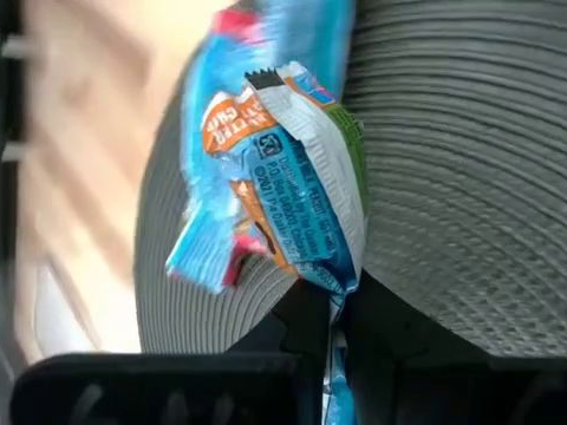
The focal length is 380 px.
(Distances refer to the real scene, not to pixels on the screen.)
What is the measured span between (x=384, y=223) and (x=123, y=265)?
0.699ft

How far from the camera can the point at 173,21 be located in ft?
0.649

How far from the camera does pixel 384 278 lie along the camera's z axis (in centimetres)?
13.5

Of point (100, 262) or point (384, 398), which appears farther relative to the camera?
point (100, 262)

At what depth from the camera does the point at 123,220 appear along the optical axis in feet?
0.881

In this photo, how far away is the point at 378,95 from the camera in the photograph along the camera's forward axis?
0.417 feet

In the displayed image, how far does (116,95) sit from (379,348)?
0.243 m

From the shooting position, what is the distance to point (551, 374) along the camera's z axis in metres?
0.034

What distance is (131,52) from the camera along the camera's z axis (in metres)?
0.230

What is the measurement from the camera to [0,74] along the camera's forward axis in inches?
14.01

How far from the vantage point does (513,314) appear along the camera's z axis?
0.355 feet

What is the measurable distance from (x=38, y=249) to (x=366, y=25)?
0.418 metres

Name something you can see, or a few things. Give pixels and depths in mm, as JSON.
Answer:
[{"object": "granola bar", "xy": [304, 177], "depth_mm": 81}]

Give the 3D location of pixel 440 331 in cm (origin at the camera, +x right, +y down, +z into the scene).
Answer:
(2.8, 2.1, 6.6)

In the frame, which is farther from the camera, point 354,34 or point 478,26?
point 354,34

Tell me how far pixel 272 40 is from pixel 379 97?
0.130ft

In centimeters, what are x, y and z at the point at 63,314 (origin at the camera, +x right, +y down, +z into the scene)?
(-21.9, 10.2, 38.8)
